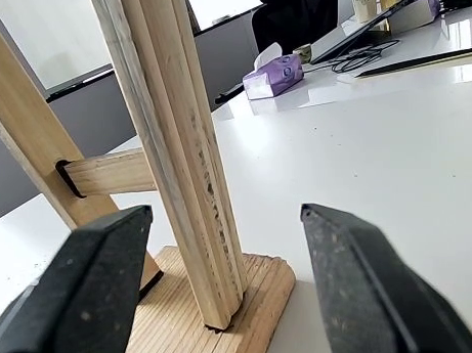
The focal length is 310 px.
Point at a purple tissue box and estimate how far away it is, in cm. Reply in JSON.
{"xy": [275, 77], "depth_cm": 72.4}
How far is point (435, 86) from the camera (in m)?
0.429
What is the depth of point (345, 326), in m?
0.071
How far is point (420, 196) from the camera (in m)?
0.257
